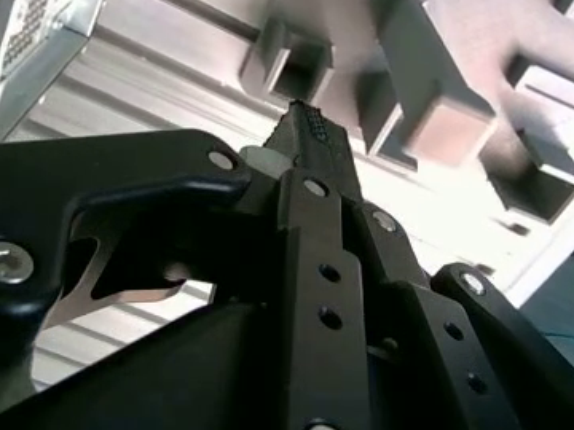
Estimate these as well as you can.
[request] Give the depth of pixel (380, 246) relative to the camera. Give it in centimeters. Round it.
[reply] It's about 12 cm away.
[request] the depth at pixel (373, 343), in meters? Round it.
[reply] Looks like 0.11 m.
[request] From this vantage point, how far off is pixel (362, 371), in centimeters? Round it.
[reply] Roughly 8 cm from the viewpoint.
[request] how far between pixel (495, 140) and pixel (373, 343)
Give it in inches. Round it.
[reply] They're about 12 in apart.
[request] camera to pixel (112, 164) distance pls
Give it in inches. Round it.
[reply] The depth is 4 in.
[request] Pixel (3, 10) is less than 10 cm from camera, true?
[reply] No.
